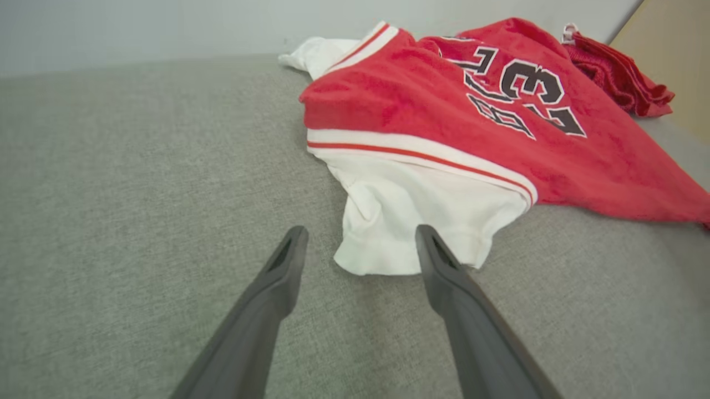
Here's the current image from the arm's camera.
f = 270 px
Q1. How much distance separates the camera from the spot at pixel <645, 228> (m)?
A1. 0.196 metres

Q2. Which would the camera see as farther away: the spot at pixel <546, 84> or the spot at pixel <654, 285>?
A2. the spot at pixel <546, 84>

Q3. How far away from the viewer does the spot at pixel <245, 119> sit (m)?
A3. 0.193 metres

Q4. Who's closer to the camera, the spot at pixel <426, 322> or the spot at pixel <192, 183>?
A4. the spot at pixel <426, 322>

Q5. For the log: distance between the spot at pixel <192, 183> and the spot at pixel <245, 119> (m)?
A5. 0.065 metres

